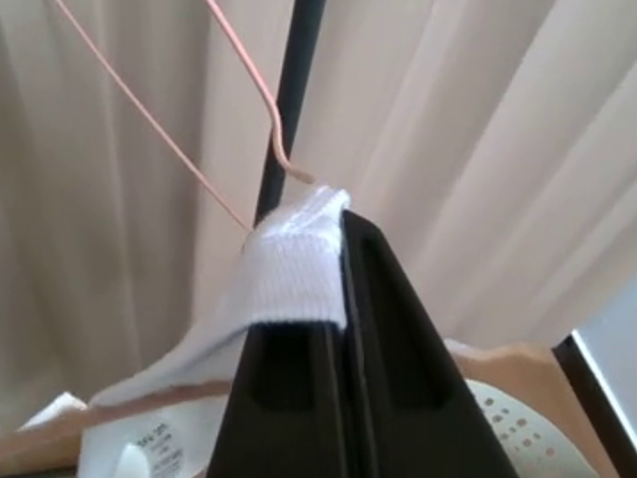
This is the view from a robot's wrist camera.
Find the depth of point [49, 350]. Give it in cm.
106.7

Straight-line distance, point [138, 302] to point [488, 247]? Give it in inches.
26.4

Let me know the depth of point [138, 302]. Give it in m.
1.051

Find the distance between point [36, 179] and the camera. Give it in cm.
70.7

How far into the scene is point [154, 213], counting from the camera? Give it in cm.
84.9

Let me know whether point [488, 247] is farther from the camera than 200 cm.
no

